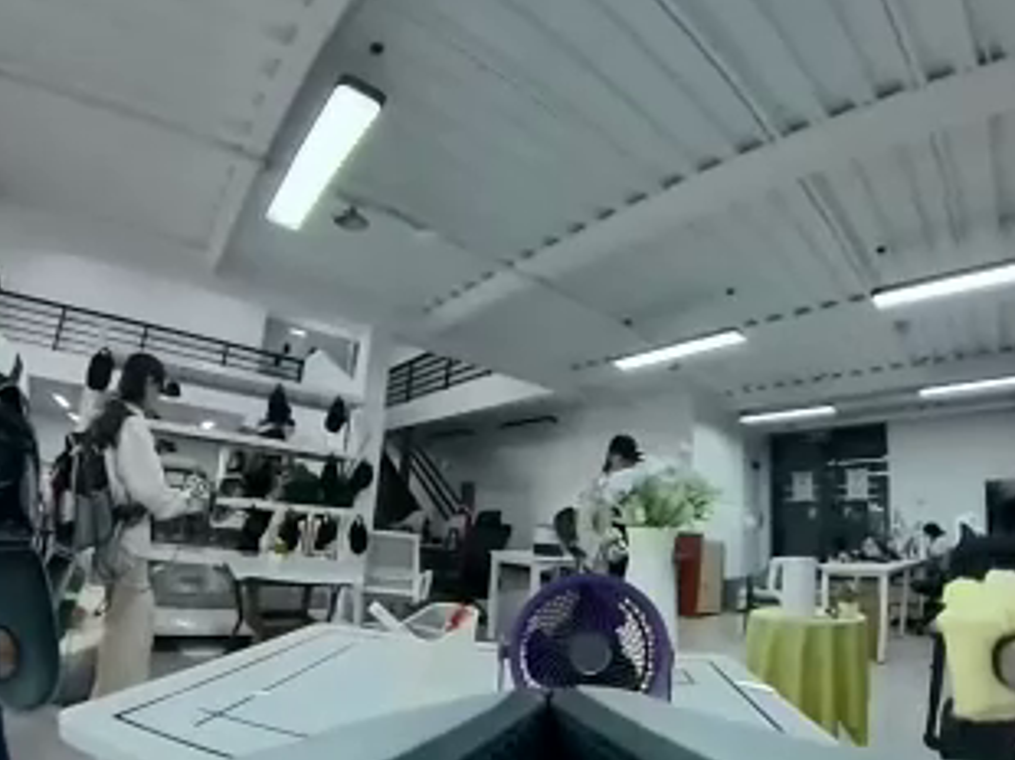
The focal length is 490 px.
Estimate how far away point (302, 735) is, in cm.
44.1
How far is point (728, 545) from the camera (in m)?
5.096
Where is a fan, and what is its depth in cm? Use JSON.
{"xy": [587, 640], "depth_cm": 44.4}
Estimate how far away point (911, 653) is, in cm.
340.0
